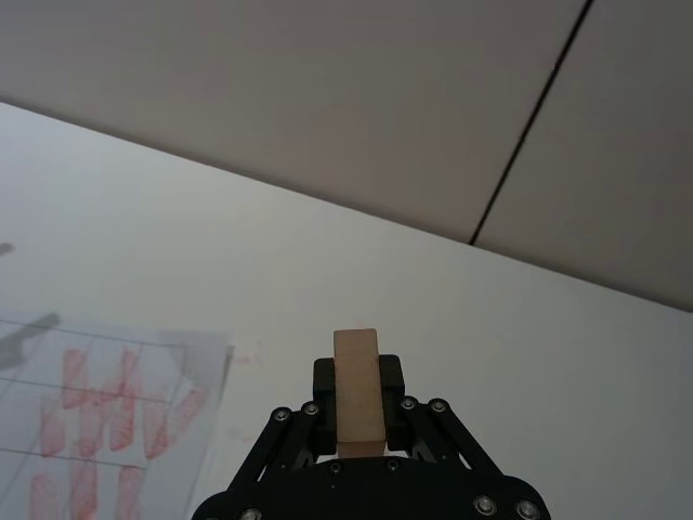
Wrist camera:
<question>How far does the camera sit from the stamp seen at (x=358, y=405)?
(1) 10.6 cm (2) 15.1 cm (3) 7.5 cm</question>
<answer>(2)</answer>
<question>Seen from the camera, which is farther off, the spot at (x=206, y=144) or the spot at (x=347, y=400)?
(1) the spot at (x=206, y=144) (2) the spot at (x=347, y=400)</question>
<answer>(1)</answer>
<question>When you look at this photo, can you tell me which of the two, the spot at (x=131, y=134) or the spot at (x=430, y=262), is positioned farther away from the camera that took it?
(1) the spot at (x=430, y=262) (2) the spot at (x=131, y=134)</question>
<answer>(2)</answer>
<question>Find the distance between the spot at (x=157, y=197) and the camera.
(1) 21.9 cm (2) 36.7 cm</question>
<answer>(2)</answer>
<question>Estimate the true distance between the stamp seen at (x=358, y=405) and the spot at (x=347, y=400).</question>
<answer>0.5 cm.</answer>
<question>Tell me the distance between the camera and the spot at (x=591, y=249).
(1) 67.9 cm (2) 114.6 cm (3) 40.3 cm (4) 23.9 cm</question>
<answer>(3)</answer>
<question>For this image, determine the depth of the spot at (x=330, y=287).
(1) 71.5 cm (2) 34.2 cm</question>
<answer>(2)</answer>
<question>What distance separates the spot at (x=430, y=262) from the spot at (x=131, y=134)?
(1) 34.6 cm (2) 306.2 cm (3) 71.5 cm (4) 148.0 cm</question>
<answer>(1)</answer>
